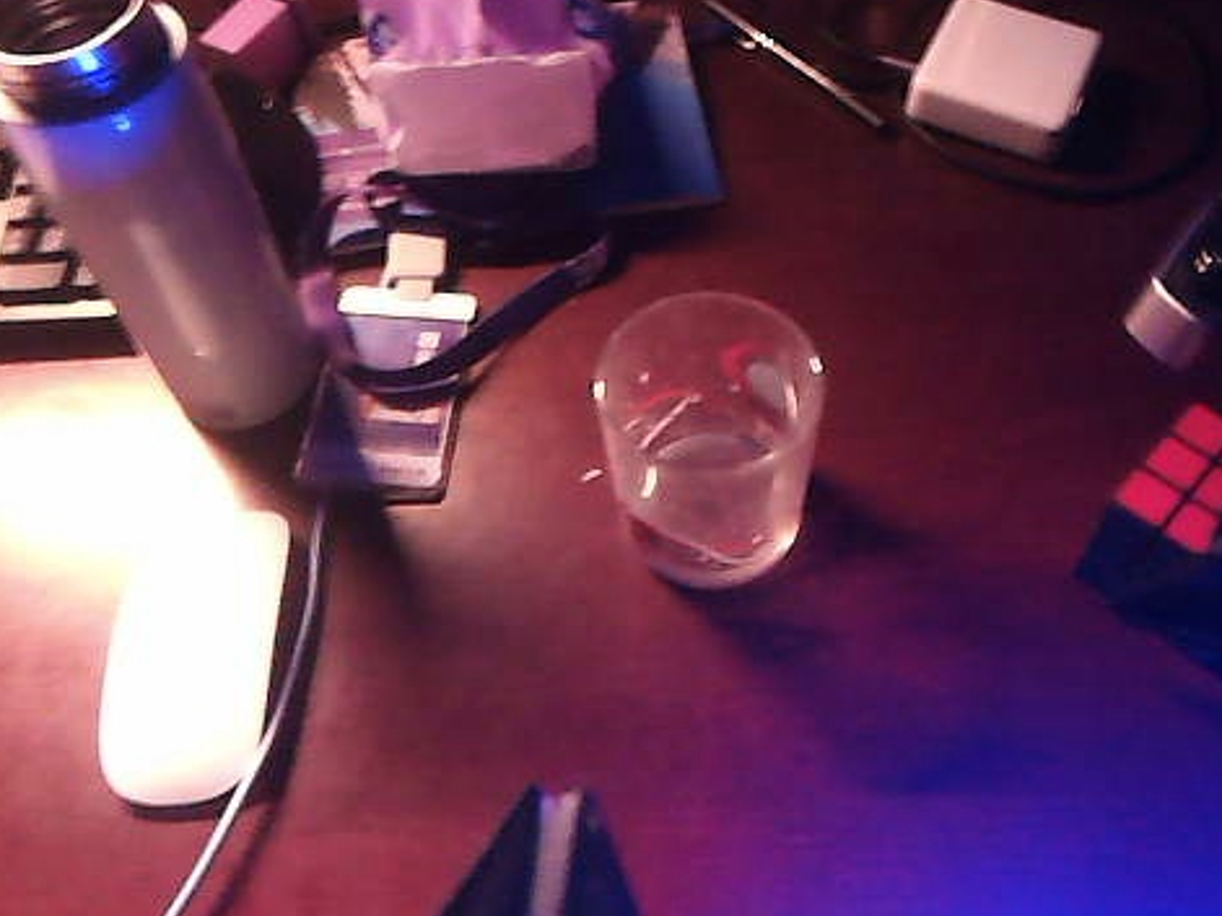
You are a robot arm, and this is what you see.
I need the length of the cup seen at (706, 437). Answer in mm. Probably 113 millimeters.
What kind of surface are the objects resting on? A reddish-brown desk or table
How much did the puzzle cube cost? Can't tell from a photo
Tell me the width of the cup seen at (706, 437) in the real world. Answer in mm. 78 millimeters
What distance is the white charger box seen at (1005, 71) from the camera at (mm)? Around 592 millimeters.
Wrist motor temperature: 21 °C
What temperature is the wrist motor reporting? The wrist motor is reporting 21 °C.
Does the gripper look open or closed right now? Can't tell for sure from this view
